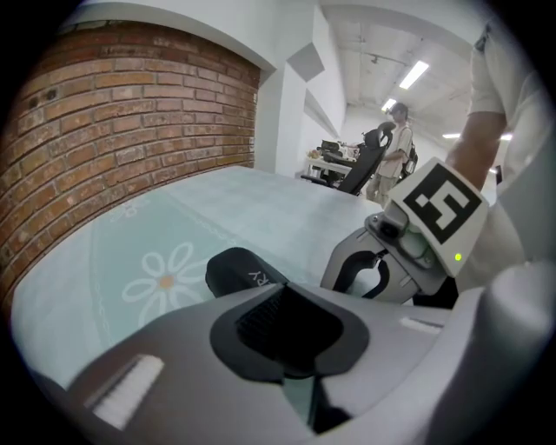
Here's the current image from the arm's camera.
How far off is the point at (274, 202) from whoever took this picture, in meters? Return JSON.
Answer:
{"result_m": 0.387}
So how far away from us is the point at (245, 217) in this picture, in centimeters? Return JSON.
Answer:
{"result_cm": 30.0}
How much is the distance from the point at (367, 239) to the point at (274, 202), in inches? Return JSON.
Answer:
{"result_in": 11.5}
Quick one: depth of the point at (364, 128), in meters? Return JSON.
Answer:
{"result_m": 3.557}
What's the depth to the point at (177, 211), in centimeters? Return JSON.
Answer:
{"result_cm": 28.6}
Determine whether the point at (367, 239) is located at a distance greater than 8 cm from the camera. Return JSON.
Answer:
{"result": true}
